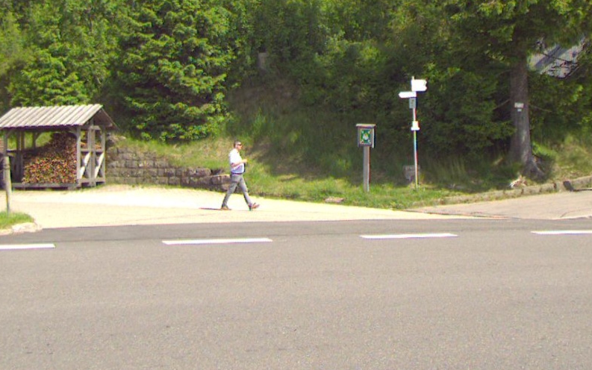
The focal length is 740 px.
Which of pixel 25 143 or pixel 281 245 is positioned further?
pixel 25 143

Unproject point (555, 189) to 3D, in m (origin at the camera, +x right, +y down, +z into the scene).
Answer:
(7.26, 0.08, 21.43)

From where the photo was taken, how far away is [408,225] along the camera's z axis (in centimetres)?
1186

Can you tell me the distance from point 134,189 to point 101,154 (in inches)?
182

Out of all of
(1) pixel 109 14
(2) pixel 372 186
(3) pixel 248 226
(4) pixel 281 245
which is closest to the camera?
(4) pixel 281 245

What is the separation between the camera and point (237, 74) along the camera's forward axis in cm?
2875

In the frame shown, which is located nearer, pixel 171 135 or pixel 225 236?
pixel 225 236

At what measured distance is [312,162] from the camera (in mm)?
24768

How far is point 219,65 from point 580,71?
12.8 meters

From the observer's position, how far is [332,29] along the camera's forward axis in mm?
30923

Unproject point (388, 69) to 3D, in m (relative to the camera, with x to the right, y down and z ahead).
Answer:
(3.43, -4.16, 27.64)

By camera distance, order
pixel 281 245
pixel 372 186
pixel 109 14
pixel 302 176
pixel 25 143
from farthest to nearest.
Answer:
pixel 109 14 → pixel 25 143 → pixel 302 176 → pixel 372 186 → pixel 281 245

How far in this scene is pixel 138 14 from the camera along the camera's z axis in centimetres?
2747

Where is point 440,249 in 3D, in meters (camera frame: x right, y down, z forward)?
(1.77, 0.75, 9.35)

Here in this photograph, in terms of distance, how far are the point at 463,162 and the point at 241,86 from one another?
31.4ft

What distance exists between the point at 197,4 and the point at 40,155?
29.2 feet

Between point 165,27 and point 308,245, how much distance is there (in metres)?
20.8

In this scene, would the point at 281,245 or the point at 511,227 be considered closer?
the point at 281,245

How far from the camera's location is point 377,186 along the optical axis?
70.3 ft

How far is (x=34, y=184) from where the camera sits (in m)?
25.3

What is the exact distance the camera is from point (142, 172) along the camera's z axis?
27.0 m

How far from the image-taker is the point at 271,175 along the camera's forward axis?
945 inches

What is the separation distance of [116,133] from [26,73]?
490 centimetres
